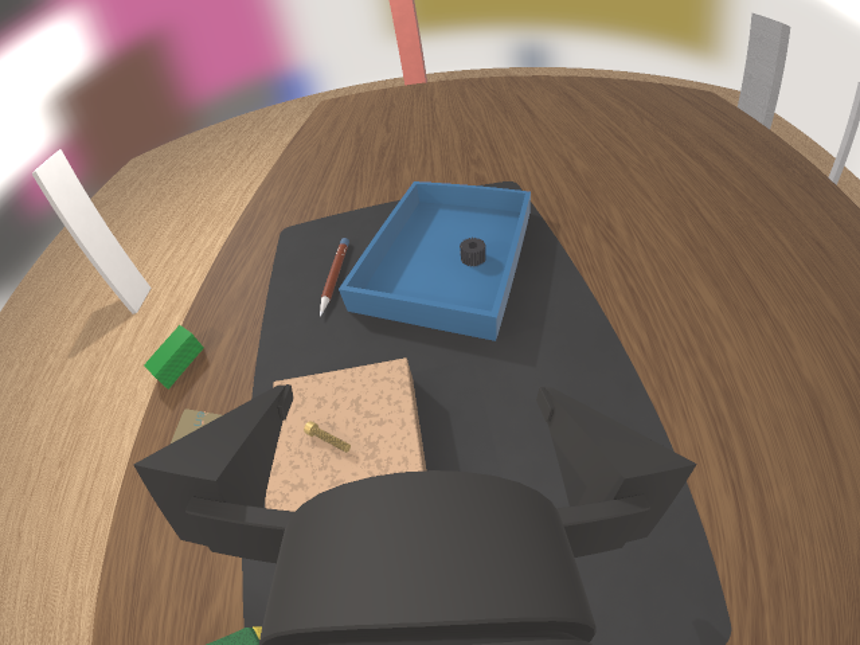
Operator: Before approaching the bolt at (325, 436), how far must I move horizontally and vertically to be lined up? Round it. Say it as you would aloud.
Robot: left: six centimetres, then down: eight centimetres
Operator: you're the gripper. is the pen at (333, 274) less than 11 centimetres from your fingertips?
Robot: no
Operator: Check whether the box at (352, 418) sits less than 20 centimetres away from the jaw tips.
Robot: yes
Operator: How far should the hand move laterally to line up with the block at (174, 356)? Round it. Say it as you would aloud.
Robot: left: twenty-three centimetres
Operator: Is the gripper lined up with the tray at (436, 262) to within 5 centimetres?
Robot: yes
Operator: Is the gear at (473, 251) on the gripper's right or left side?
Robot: right
